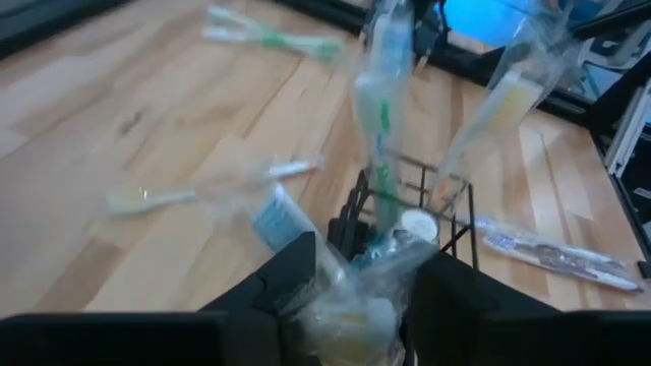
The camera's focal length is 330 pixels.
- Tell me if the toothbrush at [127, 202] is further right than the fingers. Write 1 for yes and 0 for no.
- 0
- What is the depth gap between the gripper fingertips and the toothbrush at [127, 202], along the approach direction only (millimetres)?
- 145 millimetres.
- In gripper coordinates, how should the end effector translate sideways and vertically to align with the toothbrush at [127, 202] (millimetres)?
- Left by 171 millimetres and down by 47 millimetres.
